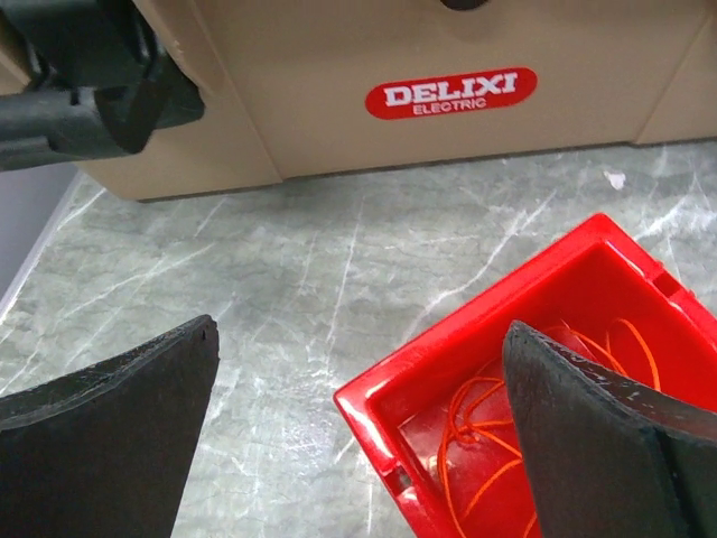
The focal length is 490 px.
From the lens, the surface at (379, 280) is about 26.3 cm away.
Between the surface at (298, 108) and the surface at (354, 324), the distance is 11.1 cm.
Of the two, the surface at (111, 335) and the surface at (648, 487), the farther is the surface at (111, 335).
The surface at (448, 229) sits 26.9 cm from the camera.
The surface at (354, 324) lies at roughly 25.5 cm from the camera.
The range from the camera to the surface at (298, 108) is 22.8 cm.
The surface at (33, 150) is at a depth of 13.1 cm.
